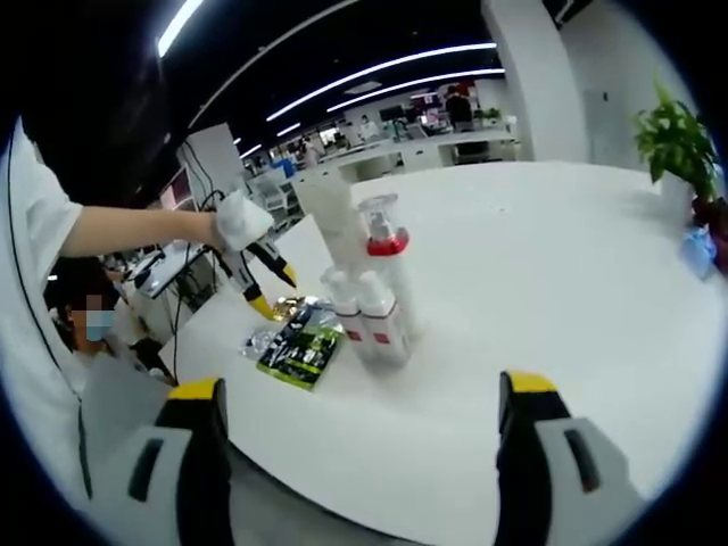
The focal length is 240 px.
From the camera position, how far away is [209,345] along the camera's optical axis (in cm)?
38.9

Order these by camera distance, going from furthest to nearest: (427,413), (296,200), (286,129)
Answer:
(286,129) → (296,200) → (427,413)

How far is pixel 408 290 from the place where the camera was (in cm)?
23.9

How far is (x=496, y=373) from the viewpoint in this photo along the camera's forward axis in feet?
0.64

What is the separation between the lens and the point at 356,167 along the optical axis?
293.8 cm

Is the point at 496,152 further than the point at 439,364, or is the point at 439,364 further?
the point at 496,152

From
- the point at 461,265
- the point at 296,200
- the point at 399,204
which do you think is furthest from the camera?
the point at 296,200

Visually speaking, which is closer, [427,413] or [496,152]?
[427,413]

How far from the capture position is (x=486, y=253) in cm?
36.7

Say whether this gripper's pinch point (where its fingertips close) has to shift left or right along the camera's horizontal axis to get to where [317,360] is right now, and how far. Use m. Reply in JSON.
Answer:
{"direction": "left", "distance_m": 0.067}

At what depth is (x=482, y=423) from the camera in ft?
0.53

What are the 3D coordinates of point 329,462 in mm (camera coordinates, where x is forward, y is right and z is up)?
(170, -31, -180)

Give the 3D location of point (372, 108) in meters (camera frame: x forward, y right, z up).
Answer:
(4.334, 0.231, 3.569)

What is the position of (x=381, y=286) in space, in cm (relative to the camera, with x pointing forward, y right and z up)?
(20.4, 1.7, -1.2)

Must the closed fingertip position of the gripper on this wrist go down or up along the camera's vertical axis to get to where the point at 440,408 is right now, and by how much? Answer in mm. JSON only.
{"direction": "down", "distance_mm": 73}

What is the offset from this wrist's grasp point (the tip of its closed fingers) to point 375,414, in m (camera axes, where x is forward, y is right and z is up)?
(0.078, 0.003, -0.086)

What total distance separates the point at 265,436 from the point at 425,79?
5.74 m

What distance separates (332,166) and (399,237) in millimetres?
2711

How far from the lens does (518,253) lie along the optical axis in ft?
1.10

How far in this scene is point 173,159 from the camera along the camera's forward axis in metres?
0.54

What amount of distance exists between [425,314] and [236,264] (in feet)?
0.93

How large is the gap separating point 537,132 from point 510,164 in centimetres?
169.4

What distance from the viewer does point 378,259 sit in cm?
22.7

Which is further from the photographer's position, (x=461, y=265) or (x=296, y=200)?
(x=296, y=200)

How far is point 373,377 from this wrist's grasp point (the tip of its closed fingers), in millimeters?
133

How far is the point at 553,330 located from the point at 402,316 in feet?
0.60

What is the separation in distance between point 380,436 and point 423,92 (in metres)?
5.56
